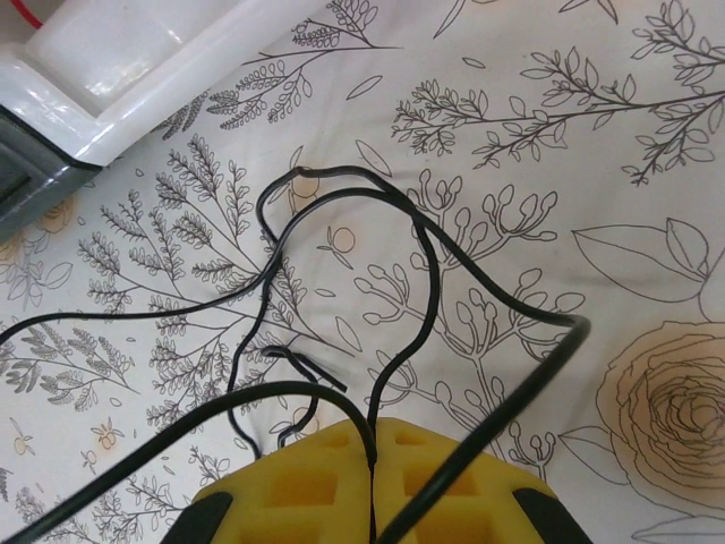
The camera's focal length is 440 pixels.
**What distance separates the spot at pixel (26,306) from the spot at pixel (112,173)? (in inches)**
Estimated: 3.2 inches.

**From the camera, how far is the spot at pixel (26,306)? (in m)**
Approximately 0.189 meters.

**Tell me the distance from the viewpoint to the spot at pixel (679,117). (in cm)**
8.6 centimeters from the camera.

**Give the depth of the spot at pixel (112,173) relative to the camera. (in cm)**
I'd estimate 15.9 centimeters.

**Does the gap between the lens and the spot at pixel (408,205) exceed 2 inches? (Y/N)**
Y

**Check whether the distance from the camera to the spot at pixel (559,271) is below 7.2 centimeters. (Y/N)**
N

